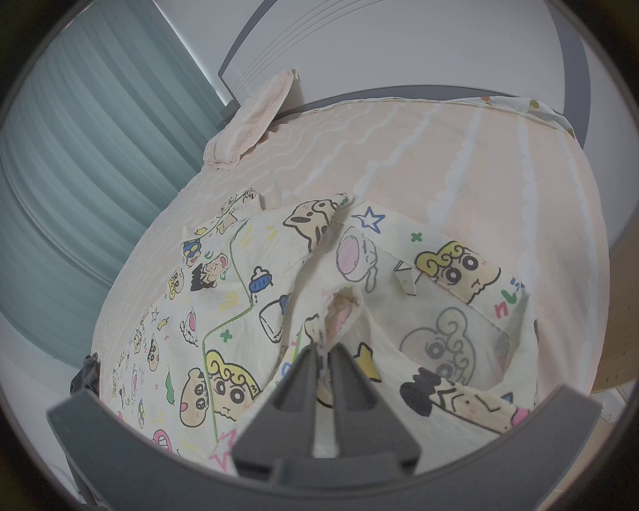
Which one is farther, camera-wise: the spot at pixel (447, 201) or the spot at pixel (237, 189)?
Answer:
The spot at pixel (237, 189)
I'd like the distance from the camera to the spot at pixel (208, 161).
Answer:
78.5 cm
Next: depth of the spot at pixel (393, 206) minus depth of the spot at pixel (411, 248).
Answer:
2.6 cm
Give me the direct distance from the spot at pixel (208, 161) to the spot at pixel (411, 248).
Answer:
109.3 cm
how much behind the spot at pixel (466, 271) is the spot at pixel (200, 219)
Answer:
23.3 cm
